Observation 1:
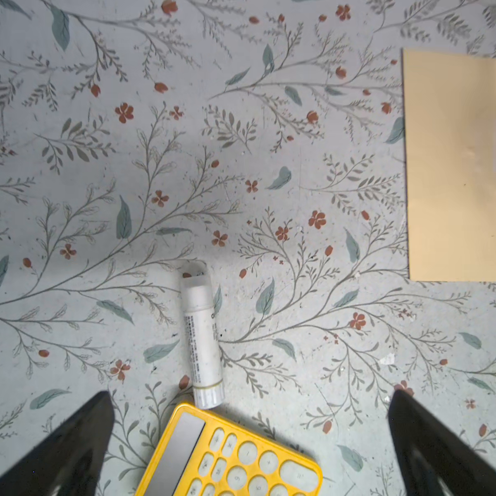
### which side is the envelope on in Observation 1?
right

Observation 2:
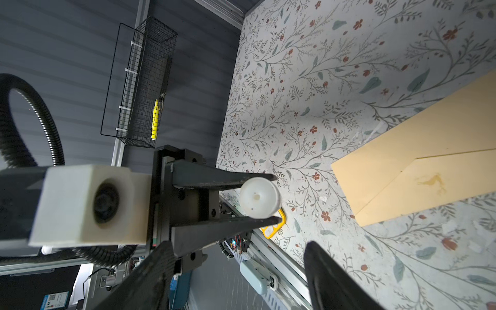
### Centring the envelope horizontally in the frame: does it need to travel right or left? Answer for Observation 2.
left

